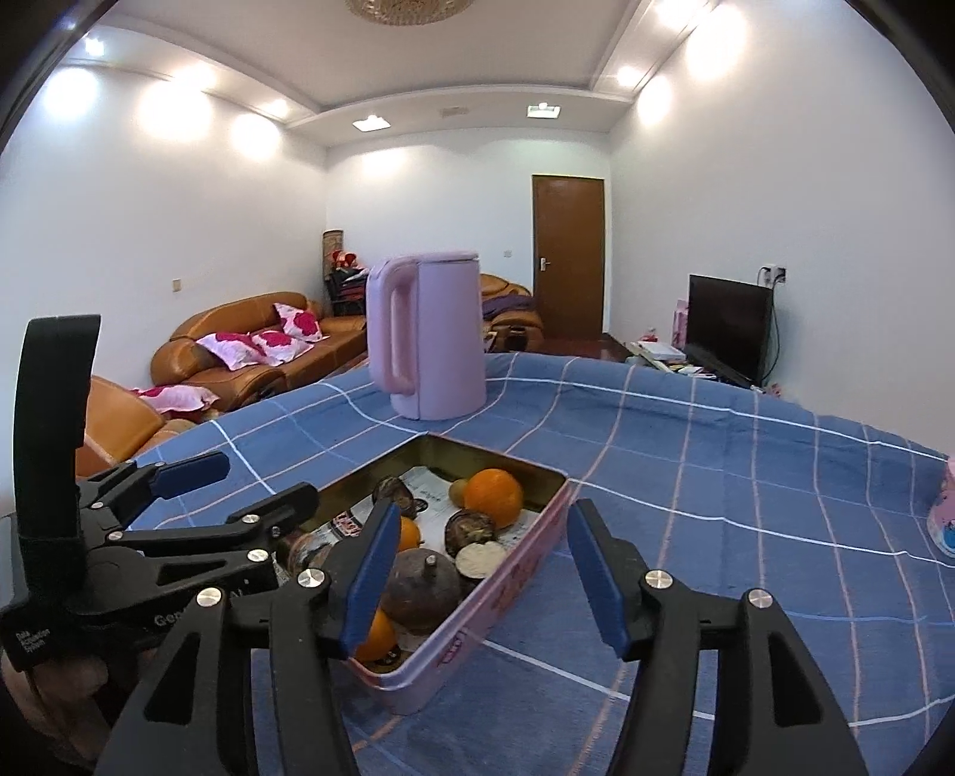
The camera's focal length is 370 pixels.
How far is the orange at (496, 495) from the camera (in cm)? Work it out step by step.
True size ~ 4.4 cm
Opposite edges: (469, 479), (520, 510)
Size in the image = sqrt((520 - 469)**2 + (510 - 479)**2) = 60 px
Depth = focal length * true size / size in the image = 370 * 4.4 / 60 = 27.1 cm
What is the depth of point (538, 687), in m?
0.150
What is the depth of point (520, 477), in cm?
29.2
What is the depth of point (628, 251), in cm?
332.5
